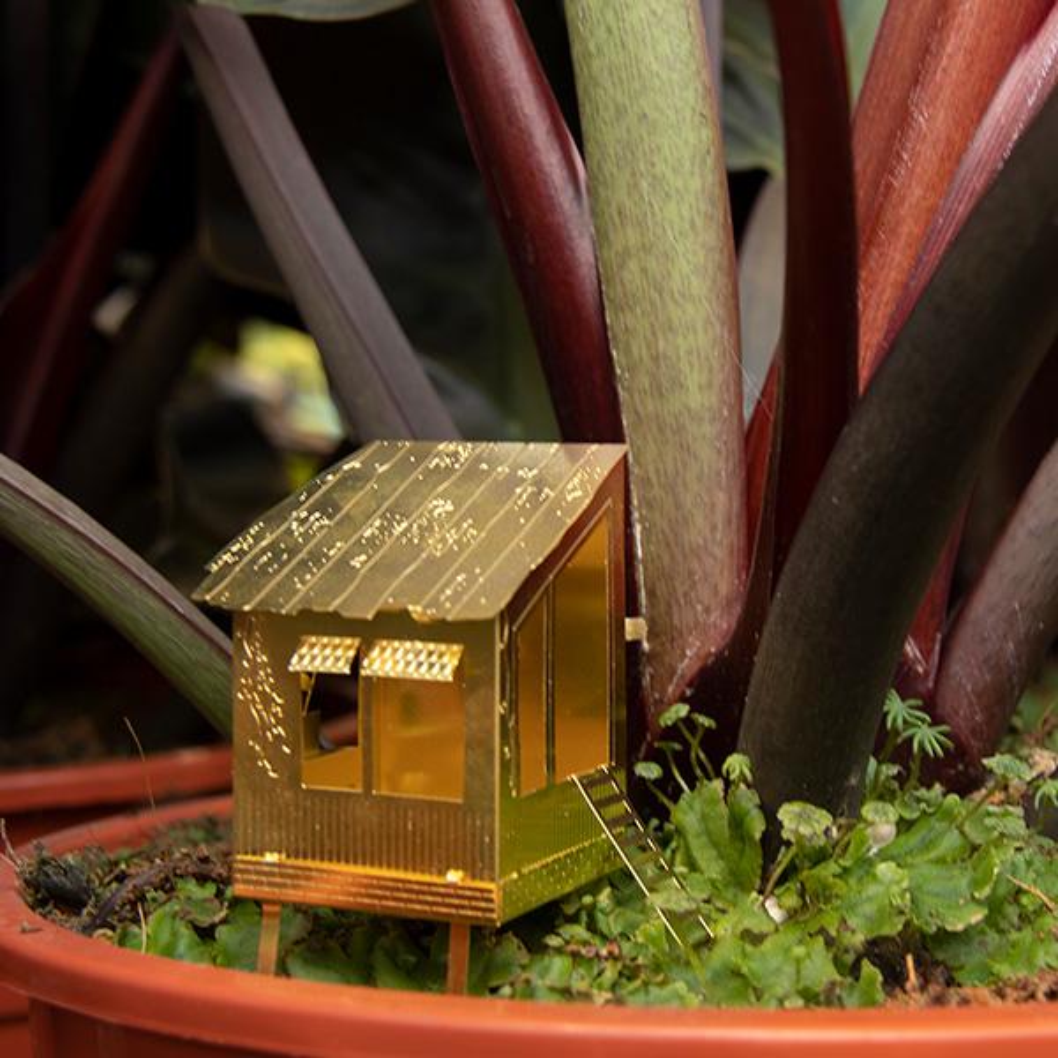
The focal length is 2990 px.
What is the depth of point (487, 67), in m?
0.46
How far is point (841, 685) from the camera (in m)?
0.39
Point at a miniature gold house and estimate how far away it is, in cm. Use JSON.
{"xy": [429, 678], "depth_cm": 38.2}
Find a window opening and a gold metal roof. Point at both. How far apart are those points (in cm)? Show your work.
Window opening: pixel (565, 670), depth ≈ 40.3 cm
Gold metal roof: pixel (413, 529), depth ≈ 39.8 cm
Offset across the image ≈ 2.8 cm
Depth offset = 40.3 − 39.8 = 0.5 cm
Distance = √(offset across the image² + depth offset²) = √(2.8² + 0.5²) = 2.8 cm
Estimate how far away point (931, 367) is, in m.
0.37
